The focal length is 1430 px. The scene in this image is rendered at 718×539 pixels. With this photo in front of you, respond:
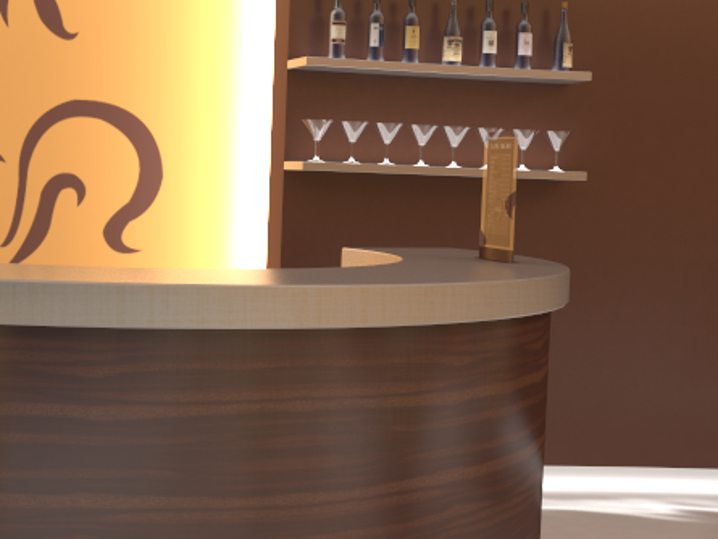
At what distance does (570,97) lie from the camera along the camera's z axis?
250 inches

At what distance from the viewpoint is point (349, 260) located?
200 inches

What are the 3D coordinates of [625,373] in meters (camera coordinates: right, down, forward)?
(1.19, 0.47, 6.48)

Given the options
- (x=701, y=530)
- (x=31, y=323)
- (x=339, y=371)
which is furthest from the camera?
(x=701, y=530)

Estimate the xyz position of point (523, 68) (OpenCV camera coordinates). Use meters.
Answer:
(0.70, -0.86, 6.13)

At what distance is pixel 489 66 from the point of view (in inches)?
240

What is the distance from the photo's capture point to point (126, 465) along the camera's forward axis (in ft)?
10.5

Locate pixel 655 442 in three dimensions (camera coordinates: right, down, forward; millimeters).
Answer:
(1331, 779, 6515)

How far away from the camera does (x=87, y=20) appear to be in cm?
633

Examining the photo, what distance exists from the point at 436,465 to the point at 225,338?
703mm

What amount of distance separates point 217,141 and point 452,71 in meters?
1.29

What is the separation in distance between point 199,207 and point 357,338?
337 centimetres

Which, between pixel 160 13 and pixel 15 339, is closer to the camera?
pixel 15 339

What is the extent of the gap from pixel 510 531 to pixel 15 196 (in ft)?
10.4

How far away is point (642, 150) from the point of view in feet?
21.1

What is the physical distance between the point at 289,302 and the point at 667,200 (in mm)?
3575

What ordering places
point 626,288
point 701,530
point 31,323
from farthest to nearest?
point 626,288
point 701,530
point 31,323

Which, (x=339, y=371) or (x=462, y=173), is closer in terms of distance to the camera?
(x=339, y=371)

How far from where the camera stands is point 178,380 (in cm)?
320

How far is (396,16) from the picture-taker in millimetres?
6127

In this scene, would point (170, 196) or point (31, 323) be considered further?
point (170, 196)

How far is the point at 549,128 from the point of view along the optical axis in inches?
250

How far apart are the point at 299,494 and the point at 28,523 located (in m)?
0.63
